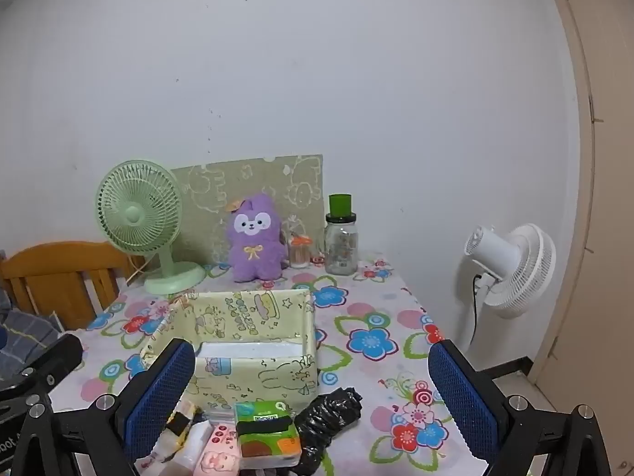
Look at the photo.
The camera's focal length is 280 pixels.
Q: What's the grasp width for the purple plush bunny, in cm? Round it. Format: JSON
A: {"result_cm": 12}
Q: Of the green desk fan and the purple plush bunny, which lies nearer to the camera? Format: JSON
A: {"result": "green desk fan"}
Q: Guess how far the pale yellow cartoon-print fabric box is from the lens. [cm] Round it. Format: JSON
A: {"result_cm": 40}
